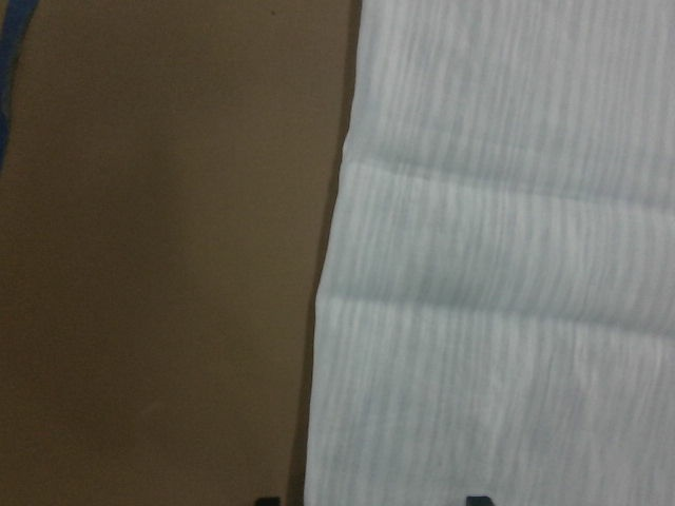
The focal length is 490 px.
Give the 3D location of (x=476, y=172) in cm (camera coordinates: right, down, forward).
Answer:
(4.4, -2.7, 15.8)

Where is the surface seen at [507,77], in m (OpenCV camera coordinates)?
(0.056, -0.059, 0.162)

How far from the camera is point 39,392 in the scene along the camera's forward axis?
0.151m

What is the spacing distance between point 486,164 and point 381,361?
7.1cm

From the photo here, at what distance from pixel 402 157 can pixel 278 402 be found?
0.086 meters

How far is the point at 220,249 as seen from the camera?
155mm

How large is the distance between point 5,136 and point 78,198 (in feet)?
0.102

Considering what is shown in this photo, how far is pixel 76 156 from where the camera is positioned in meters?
0.157

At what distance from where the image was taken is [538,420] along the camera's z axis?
0.152 meters

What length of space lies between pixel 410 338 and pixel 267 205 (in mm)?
62

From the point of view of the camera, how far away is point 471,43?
0.162m

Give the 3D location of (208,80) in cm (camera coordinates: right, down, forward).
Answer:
(-4.2, -5.7, 15.9)

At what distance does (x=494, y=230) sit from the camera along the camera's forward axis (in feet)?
0.511

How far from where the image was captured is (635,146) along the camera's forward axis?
6.32 inches

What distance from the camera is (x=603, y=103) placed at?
0.162 meters

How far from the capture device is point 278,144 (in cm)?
15.8

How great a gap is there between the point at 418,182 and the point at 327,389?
0.232ft
